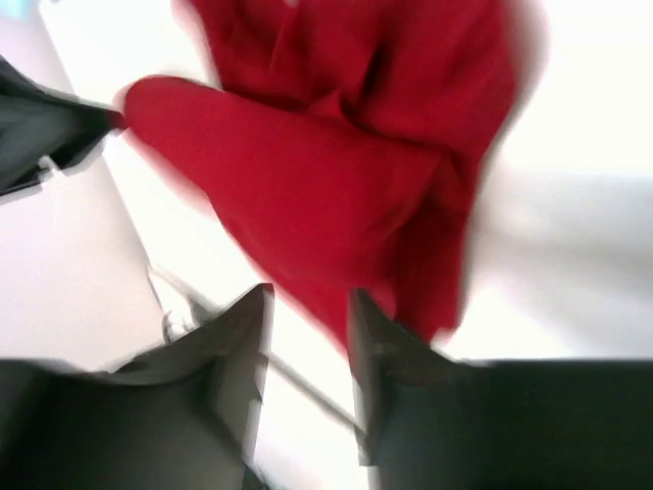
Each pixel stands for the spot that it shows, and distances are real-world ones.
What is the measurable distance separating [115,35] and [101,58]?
83mm

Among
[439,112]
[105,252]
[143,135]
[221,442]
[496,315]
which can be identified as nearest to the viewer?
[221,442]

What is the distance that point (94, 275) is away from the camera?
2.641ft

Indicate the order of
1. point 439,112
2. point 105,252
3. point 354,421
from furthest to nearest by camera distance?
1. point 105,252
2. point 354,421
3. point 439,112

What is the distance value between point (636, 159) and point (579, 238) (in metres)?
0.040

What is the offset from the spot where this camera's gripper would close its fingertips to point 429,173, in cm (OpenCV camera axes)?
(5.7, -5.5, 4.9)

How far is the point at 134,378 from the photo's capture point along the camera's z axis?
0.061 meters

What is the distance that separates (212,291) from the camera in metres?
0.606

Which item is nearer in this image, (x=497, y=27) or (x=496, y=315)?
(x=497, y=27)

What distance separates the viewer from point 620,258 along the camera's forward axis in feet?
0.539

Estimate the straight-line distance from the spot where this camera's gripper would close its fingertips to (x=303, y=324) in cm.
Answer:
27.7

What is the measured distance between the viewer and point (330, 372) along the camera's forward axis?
0.429 m

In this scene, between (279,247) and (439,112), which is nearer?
(439,112)

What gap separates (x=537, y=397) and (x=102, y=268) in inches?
35.99

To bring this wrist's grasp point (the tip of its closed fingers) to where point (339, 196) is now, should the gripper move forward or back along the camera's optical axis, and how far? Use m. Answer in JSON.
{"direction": "forward", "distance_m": 0.055}

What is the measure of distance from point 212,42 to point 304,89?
9.9 centimetres

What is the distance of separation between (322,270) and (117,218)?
0.712 metres

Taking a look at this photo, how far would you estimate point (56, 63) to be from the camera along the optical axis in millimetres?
643

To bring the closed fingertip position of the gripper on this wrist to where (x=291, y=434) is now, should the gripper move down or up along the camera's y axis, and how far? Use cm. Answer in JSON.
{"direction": "down", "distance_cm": 28.8}

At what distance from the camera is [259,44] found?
260 millimetres

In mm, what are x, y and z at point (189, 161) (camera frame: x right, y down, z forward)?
(-87, -56, 251)

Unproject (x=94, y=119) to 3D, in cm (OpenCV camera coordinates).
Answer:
(-19.8, -11.2, 33.7)

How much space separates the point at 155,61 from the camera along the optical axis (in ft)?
1.283

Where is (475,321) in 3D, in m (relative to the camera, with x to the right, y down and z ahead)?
(0.090, 0.042, 0.240)

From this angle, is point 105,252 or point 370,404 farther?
point 105,252

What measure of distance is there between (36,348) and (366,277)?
2.710 ft

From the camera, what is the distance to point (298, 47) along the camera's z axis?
0.235 metres
